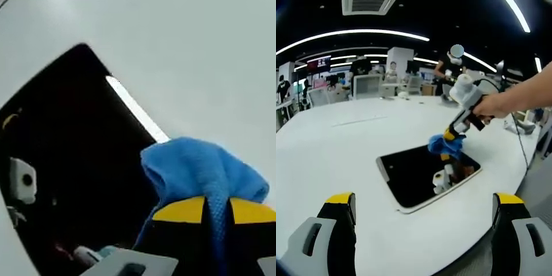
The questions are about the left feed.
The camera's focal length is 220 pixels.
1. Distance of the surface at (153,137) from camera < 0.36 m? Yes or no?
yes
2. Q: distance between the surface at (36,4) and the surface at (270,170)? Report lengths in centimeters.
44.6
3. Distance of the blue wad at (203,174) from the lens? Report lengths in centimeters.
11.8
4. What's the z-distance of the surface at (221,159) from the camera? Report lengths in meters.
0.120
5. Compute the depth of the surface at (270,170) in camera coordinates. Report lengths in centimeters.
13.0
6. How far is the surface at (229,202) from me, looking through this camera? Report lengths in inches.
4.0
